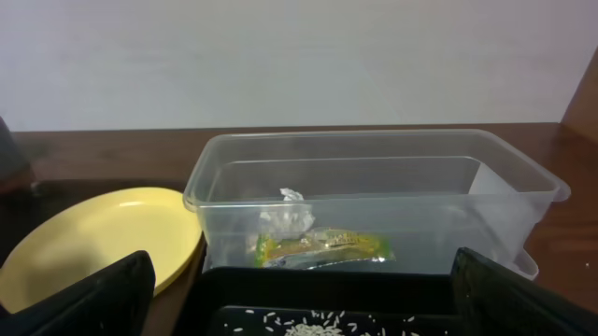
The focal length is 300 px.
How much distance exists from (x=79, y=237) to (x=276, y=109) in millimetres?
389

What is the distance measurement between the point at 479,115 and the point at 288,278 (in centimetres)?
56.8

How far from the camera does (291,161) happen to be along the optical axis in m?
0.35

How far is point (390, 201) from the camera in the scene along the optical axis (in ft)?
0.80

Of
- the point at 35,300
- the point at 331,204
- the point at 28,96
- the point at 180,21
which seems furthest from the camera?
the point at 28,96

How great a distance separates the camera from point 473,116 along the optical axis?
2.039ft

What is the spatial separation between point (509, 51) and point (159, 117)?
684 mm

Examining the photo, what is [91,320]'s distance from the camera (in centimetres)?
6.6

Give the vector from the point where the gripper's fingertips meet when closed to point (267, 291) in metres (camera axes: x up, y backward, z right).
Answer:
(-0.073, -0.166, -0.024)

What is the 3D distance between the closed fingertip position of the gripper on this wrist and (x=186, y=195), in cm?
17.9

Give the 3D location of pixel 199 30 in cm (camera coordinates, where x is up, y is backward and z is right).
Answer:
(24.0, -53.0, -17.0)

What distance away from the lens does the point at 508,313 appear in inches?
2.84

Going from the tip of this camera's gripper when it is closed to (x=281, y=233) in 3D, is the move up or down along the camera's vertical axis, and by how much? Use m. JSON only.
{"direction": "down", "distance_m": 0.025}

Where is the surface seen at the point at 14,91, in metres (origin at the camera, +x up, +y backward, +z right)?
(0.145, -0.583, -0.547)

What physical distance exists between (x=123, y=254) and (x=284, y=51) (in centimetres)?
41.4

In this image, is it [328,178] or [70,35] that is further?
[70,35]

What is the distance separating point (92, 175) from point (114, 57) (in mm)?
230

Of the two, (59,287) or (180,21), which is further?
(180,21)

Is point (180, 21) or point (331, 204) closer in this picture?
point (331, 204)

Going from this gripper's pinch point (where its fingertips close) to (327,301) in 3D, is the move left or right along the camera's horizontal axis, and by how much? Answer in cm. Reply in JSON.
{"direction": "right", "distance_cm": 2.7}

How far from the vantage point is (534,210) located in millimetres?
247

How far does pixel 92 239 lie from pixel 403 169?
37.1 cm

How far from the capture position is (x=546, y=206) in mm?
242

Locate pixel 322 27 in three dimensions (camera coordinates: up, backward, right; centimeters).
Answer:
(24.5, -53.1, 4.7)

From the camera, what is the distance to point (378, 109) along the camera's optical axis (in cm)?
61.2

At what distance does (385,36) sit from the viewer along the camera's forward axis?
0.54m

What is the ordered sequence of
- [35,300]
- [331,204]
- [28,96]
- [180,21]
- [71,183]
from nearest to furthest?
[331,204]
[35,300]
[71,183]
[180,21]
[28,96]
